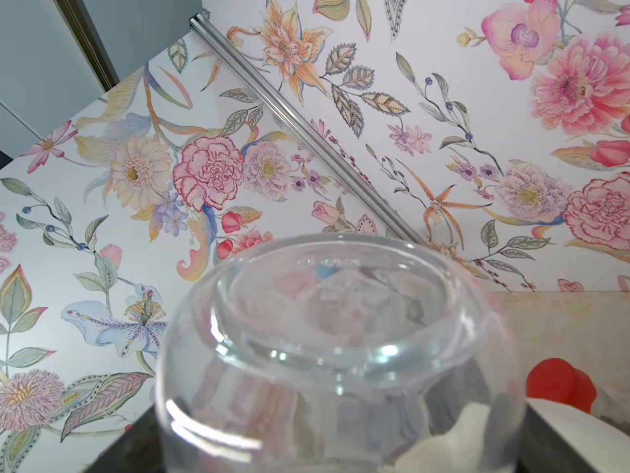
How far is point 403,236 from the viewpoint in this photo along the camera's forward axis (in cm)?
86.7

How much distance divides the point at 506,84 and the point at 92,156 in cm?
76.6

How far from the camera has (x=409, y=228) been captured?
85.8cm

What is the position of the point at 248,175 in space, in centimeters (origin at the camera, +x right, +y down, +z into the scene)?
(-15.4, -13.6, 79.6)

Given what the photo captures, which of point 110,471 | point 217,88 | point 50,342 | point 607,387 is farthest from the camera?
point 217,88

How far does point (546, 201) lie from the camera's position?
50.8cm

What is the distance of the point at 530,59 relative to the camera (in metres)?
0.381

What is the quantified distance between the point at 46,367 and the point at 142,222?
0.284 metres

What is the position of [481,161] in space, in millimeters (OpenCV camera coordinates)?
(283, -119, 543)

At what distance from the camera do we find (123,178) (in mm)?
721

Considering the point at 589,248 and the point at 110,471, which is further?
the point at 589,248

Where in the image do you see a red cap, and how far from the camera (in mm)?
[558,387], 381 mm

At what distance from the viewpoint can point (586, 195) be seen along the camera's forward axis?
45.3cm

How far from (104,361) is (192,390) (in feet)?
2.370

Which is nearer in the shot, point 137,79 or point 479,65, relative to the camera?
point 479,65

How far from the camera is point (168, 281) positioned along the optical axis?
2.355 feet

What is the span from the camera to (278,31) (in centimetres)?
66.3

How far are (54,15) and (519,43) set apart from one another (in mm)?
2360
